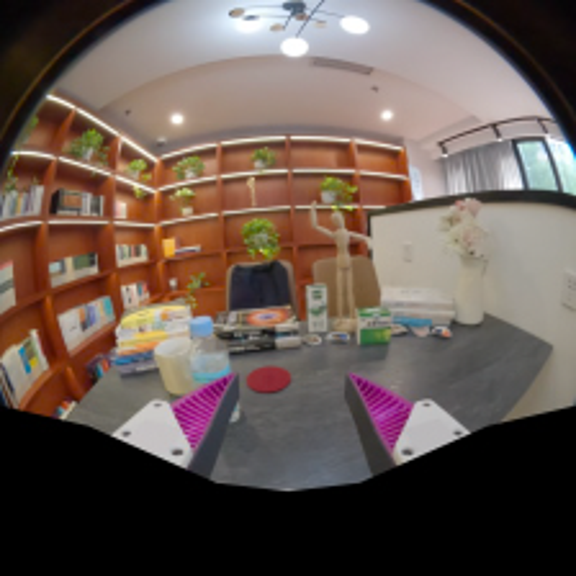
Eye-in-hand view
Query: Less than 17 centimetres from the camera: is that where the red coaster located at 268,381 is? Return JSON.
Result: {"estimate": false}
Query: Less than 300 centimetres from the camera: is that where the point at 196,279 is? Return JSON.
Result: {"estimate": true}
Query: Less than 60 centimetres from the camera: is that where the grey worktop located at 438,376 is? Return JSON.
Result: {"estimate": true}
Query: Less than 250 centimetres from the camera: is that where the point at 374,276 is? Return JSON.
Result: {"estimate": true}
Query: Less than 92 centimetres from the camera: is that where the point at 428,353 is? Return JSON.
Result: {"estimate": true}
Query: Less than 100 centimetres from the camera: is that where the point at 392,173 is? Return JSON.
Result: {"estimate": false}
